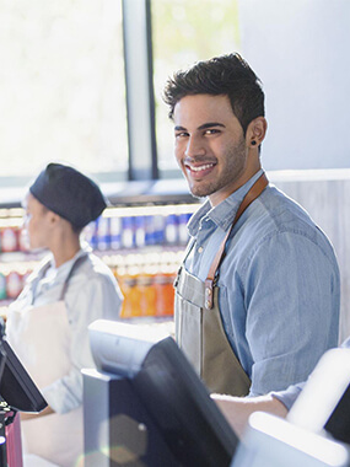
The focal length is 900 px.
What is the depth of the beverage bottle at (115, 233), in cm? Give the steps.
Endpoints: (115, 217), (115, 249)
Actual span ≈ 22.4 cm
Apparent span = 249 − 217 = 32 px
Depth = focal length × actual span / apparent span = 900 × 22.4 / 32 = 630.0 cm
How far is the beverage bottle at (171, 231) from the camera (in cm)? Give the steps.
Endpoints: (171, 214), (171, 244)
Actual span ≈ 20.7 cm
Apparent span = 244 − 214 = 30 px
Depth = focal length × actual span / apparent span = 900 × 20.7 / 30 = 621.0 cm
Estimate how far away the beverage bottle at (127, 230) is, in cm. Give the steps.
Endpoints: (127, 216), (127, 248)
Actual span ≈ 22.0 cm
Apparent span = 248 − 216 = 32 px
Depth = focal length × actual span / apparent span = 900 × 22.0 / 32 = 618.8 cm
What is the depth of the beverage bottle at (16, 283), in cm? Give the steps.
Endpoints: (13, 271), (13, 299)
Actual span ≈ 19.1 cm
Apparent span = 299 − 271 = 28 px
Depth = focal length × actual span / apparent span = 900 × 19.1 / 28 = 613.9 cm
